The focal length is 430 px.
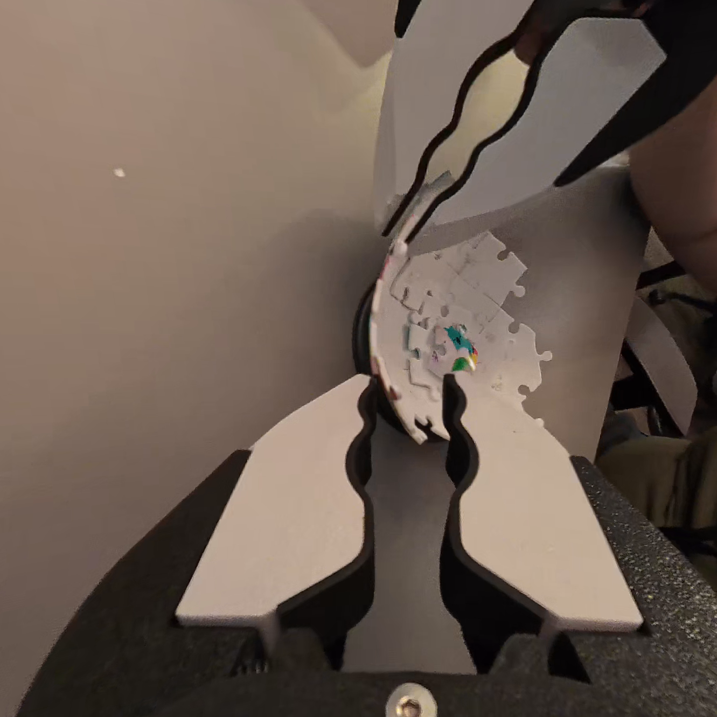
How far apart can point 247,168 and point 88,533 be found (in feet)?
0.482

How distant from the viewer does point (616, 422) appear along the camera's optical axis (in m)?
0.474

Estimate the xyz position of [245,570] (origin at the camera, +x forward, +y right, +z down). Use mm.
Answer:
(68, -17, 34)

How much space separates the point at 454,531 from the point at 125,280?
145 mm

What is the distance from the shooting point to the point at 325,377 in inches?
7.59

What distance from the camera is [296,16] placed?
0.220 m

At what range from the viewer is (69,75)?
171 millimetres

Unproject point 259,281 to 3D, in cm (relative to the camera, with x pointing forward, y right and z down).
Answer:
(18.7, -3.8, -3.0)

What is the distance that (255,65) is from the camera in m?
0.205

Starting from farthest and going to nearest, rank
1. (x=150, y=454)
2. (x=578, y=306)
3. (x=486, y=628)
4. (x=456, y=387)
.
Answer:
(x=578, y=306), (x=150, y=454), (x=456, y=387), (x=486, y=628)

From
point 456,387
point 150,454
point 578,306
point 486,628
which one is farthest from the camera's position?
point 578,306

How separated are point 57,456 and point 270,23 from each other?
7.66 inches

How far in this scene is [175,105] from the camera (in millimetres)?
186

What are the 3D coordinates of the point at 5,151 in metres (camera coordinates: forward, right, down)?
(0.158, -0.106, -0.062)

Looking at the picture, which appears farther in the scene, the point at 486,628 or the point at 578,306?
the point at 578,306

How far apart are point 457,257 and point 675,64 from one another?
10.2 centimetres

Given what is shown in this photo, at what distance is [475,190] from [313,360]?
0.303 ft

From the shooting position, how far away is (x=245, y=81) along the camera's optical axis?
201 millimetres

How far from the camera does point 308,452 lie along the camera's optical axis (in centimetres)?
9.4

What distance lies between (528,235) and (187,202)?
197mm

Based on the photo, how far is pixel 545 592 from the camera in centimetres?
5.9
